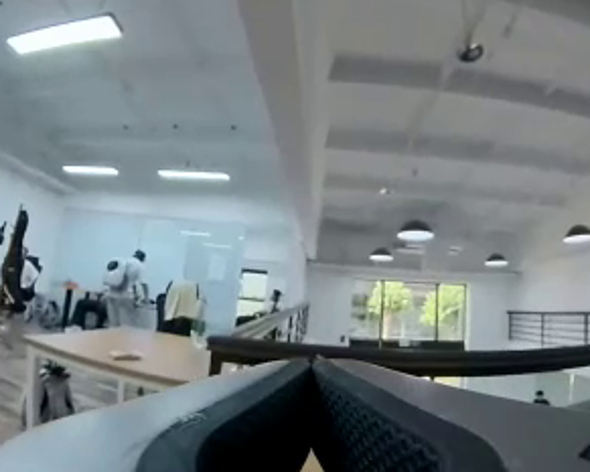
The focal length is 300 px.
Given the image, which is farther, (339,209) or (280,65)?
(339,209)

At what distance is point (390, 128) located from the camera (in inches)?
168.93

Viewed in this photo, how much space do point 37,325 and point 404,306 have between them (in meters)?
6.850

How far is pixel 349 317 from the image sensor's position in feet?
19.611

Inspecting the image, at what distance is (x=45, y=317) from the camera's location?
14.819 ft

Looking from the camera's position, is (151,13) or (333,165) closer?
(151,13)

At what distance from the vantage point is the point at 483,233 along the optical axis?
6177mm

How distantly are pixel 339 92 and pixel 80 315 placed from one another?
5410 mm

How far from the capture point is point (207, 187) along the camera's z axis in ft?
19.321

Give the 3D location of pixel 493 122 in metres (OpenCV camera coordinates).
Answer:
(2.833, -1.585, 3.719)

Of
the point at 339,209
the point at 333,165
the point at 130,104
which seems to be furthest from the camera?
the point at 339,209

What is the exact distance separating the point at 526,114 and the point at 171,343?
15.939ft

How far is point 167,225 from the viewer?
18.039 ft

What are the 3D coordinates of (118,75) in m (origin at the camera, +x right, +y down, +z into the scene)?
(-2.350, -2.076, 3.425)

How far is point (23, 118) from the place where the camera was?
171.97 inches

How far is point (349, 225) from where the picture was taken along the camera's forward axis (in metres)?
6.341

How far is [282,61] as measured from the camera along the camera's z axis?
1.242 metres

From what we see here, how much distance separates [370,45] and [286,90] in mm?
2053

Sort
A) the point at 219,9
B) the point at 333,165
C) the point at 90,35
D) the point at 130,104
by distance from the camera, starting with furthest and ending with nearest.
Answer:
the point at 333,165, the point at 130,104, the point at 219,9, the point at 90,35

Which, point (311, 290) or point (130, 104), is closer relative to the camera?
point (130, 104)

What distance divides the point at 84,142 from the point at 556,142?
8.580 meters

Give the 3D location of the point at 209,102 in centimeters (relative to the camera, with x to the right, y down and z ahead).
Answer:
(-121.3, -187.6, 400.8)

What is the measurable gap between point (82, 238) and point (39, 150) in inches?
74.42
